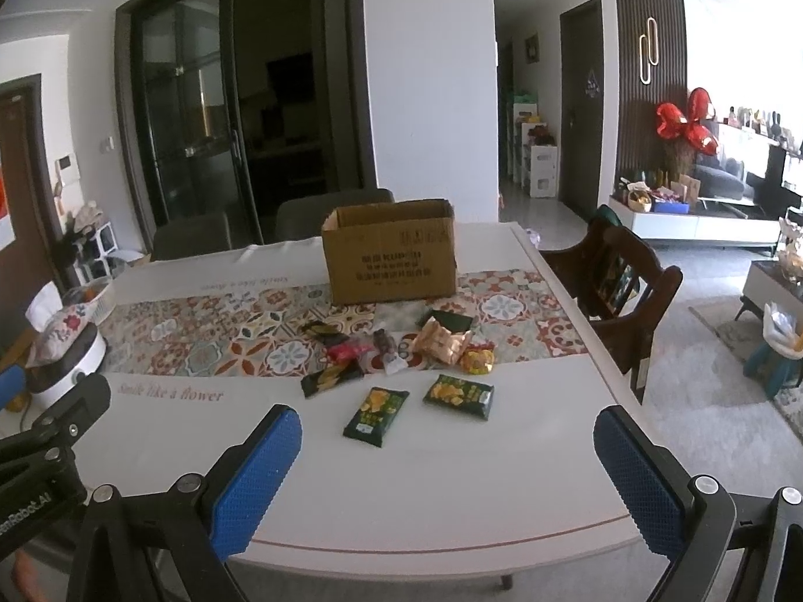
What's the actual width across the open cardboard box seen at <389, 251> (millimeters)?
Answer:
227 millimeters
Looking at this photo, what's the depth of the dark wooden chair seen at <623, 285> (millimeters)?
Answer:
774 millimeters
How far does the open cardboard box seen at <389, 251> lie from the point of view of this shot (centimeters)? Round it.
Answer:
60 centimeters
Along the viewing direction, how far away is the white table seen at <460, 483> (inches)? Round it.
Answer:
14 inches
